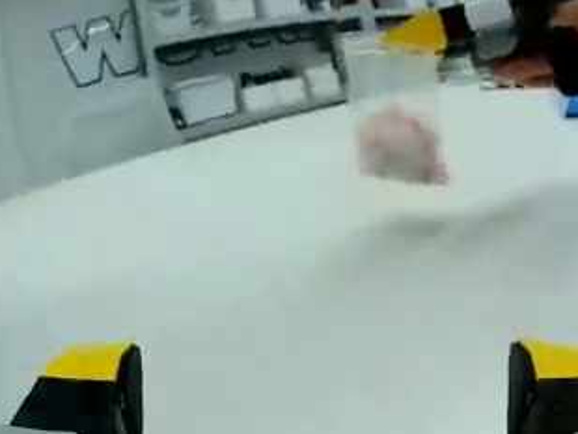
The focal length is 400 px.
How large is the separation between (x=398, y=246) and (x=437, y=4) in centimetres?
337.4

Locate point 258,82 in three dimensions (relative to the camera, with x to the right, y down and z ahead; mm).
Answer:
(-254, -1053, 2997)

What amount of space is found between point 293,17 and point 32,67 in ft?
6.074

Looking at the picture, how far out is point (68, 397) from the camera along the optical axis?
0.077 meters

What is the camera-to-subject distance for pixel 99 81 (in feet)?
8.044

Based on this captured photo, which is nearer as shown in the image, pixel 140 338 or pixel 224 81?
pixel 140 338

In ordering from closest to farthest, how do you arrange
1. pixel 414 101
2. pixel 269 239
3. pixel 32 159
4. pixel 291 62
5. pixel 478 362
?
pixel 478 362, pixel 414 101, pixel 269 239, pixel 32 159, pixel 291 62

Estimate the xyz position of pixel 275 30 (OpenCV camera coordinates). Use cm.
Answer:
(-13.3, -149.1, 293.7)

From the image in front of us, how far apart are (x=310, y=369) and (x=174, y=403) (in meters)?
0.068

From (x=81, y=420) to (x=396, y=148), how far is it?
25.7 cm

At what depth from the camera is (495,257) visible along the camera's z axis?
22.6cm

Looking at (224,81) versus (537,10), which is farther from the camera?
(224,81)

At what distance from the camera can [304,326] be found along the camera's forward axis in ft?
0.698

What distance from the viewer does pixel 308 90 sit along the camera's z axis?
110.81 inches

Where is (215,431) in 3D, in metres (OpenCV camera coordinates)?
(-0.033, 0.092, 0.150)

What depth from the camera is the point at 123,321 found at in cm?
25.1

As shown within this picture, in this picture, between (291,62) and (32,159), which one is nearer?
(32,159)

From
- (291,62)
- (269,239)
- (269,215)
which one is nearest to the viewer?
(269,239)

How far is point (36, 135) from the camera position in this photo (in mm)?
2288

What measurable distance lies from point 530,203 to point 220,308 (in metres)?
0.253

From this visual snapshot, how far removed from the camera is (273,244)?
33.0cm

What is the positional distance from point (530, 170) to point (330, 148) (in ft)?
1.206

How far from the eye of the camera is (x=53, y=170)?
7.834 feet
